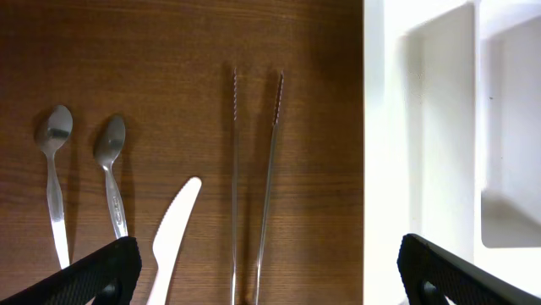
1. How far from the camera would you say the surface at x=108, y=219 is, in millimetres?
Maybe 233 millimetres.
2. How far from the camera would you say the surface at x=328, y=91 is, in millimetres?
Maybe 252 millimetres.
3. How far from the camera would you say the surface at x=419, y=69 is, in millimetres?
Maybe 256 millimetres.
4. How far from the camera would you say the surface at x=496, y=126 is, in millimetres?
Maybe 262 millimetres.
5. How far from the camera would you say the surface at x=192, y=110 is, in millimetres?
Maybe 241 millimetres.
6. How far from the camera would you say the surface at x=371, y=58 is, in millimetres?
Maybe 204 millimetres.
